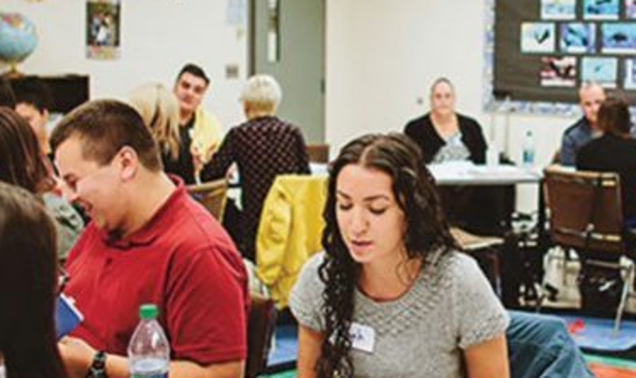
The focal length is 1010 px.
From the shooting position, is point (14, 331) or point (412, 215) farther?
point (412, 215)

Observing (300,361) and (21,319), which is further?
(300,361)

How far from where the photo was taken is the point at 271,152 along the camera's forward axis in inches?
208

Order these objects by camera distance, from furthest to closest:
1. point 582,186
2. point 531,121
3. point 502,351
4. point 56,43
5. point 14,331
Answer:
point 531,121
point 56,43
point 582,186
point 502,351
point 14,331

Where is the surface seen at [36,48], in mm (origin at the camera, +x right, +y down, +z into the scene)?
(-1832, -935, 7014)

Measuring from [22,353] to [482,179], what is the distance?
469cm

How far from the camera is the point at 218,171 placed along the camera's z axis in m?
5.41

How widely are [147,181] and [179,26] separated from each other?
5690 mm

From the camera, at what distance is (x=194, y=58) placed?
318 inches

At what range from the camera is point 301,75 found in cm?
907

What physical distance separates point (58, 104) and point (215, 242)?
496cm

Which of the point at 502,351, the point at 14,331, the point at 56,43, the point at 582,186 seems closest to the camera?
the point at 14,331

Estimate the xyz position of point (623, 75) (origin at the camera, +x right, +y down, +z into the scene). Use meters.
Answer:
(2.45, -0.91, 7.89)

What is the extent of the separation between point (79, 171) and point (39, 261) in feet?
3.68

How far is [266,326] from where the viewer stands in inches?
104

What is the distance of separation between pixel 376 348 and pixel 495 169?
4251mm

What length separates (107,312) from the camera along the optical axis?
8.02ft

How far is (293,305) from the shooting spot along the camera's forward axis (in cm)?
228

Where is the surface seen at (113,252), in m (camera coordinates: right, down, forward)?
(-0.47, 0.15, 2.48)

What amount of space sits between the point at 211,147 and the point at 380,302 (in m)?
4.41

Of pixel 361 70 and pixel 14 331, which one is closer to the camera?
pixel 14 331

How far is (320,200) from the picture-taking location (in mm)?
4740

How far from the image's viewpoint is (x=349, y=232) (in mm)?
2174
